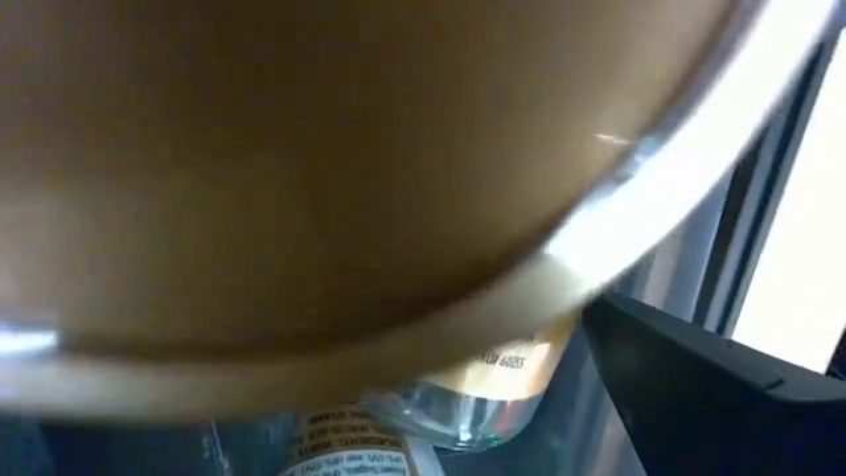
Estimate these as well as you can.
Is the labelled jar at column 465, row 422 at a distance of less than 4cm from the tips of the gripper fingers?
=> Yes
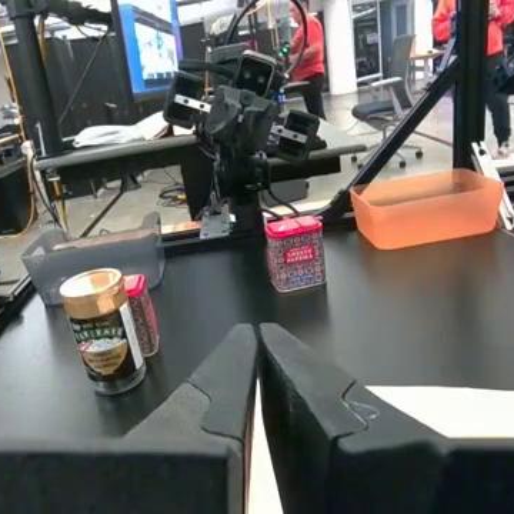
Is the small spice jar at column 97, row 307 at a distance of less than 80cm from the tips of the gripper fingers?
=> Yes
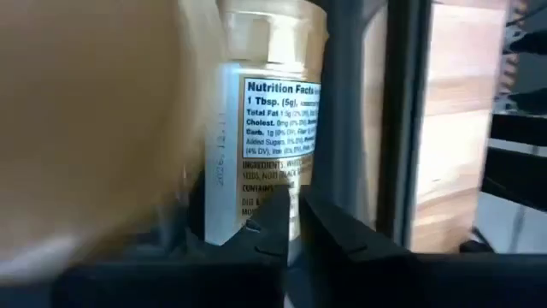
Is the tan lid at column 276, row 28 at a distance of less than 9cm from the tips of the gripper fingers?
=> Yes
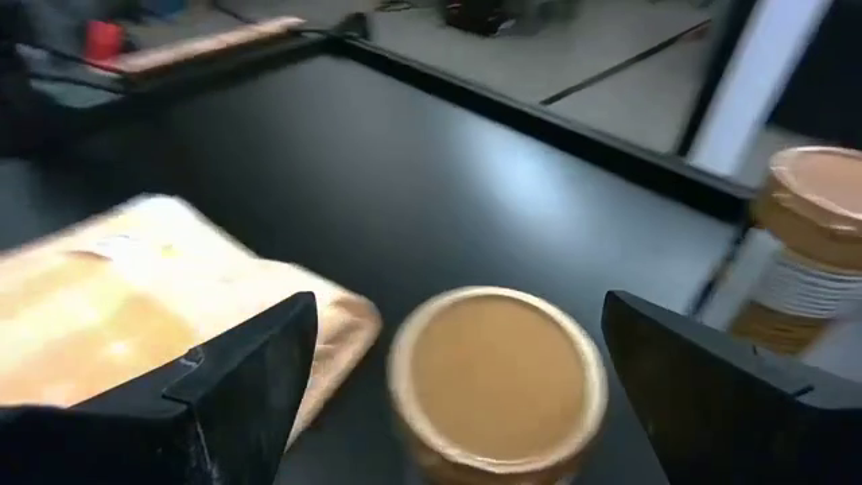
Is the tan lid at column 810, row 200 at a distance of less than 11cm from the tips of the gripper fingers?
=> No
